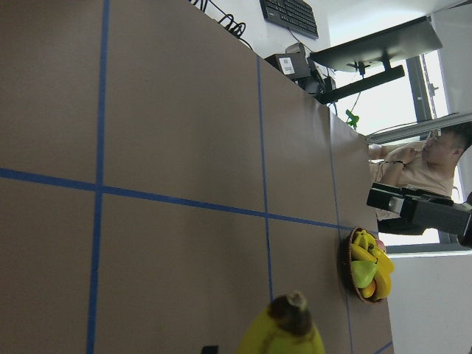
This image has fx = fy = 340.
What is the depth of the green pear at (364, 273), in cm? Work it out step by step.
Real span ≈ 7.1 cm
Edges: (364, 260), (364, 287)
Span in the image = 287 - 260 = 27 px
Depth = focal length * real span / span in the image = 340 * 7.1 / 27 = 89.4 cm
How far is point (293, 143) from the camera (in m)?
0.831
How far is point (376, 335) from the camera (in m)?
1.024
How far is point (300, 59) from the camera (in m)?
0.935
